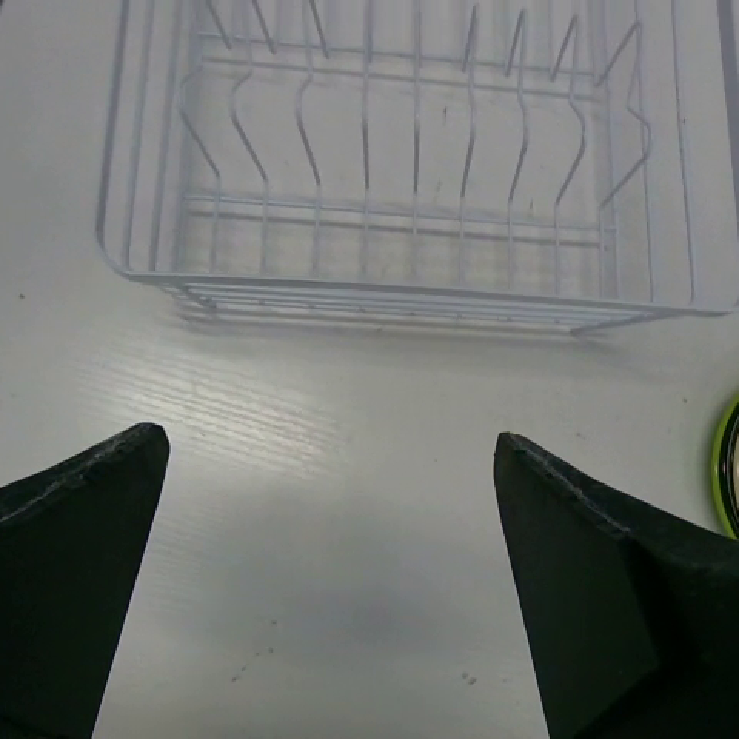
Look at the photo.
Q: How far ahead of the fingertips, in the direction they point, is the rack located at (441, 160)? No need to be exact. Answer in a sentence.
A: The gripper's remaining advance to be level with the rack is 285 mm.
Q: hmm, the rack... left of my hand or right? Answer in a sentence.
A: Measured against the claw, the rack lies right.
